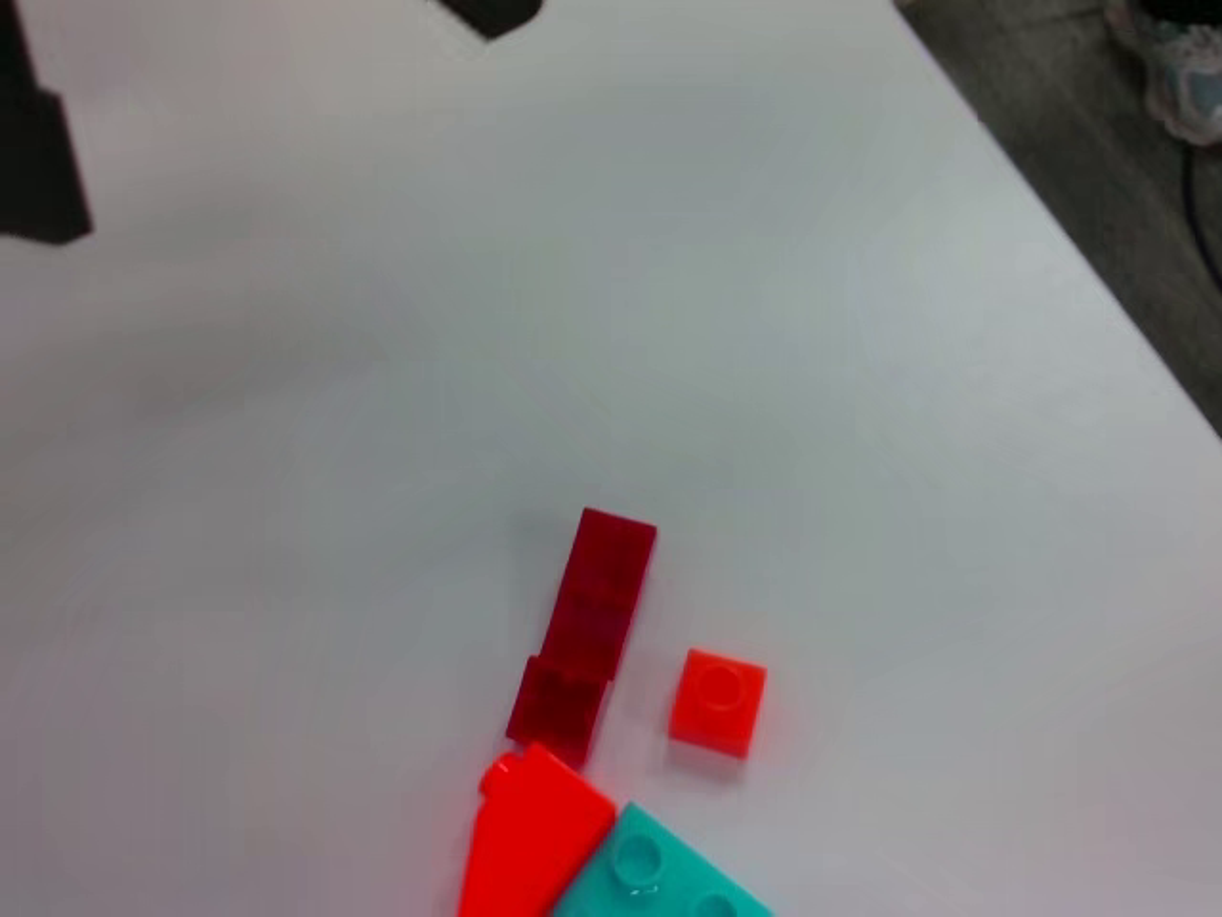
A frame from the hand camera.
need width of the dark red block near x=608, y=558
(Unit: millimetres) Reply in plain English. The dark red block near x=608, y=558 is roughly 15 millimetres across.
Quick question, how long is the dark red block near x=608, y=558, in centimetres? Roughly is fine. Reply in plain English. Measured end to end, the dark red block near x=608, y=558 is approximately 3 centimetres.
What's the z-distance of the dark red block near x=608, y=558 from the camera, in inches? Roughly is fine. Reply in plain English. The distance between the lens and the dark red block near x=608, y=558 is 9 inches.
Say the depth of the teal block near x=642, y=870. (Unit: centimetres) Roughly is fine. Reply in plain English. Looking through the camera, the teal block near x=642, y=870 is about 20 centimetres away.
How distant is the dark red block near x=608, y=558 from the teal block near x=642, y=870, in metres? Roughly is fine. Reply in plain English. In the real scene, the teal block near x=642, y=870 and the dark red block near x=608, y=558 are separated by 0.06 metres, point to point.
